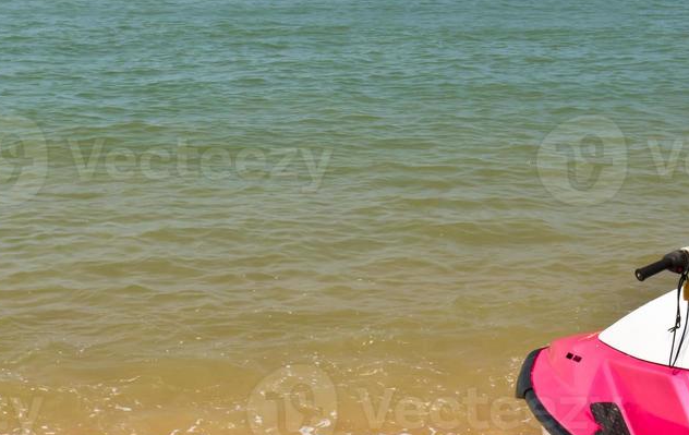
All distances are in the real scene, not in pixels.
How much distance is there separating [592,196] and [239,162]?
4.01 metres

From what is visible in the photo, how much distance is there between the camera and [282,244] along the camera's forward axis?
9332mm

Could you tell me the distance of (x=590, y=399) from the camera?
16.8ft

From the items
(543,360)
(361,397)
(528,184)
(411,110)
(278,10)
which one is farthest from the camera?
(278,10)

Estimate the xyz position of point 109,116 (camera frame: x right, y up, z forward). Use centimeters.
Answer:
(-319, 139, 1506)

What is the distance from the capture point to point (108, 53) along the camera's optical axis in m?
21.9

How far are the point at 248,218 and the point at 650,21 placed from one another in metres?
21.1

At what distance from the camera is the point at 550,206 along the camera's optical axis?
10.3 metres

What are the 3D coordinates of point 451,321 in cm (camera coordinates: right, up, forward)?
(76, -73, 766)

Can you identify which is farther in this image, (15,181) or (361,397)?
(15,181)

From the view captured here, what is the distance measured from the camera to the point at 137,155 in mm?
12712

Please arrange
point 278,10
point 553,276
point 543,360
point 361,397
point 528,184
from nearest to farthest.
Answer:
point 543,360 < point 361,397 < point 553,276 < point 528,184 < point 278,10

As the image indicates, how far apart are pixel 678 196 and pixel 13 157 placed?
740 cm

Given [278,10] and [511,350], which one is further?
[278,10]

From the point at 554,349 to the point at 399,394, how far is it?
1348 mm

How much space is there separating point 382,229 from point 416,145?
136 inches

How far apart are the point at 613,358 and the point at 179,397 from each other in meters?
2.78

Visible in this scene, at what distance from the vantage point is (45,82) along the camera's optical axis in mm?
18342

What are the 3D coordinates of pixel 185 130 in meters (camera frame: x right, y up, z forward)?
(-2.02, 1.13, 14.09)

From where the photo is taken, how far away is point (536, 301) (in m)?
7.97

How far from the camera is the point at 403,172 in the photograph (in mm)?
11678

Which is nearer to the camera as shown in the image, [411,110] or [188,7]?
[411,110]

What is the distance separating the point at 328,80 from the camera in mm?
18244
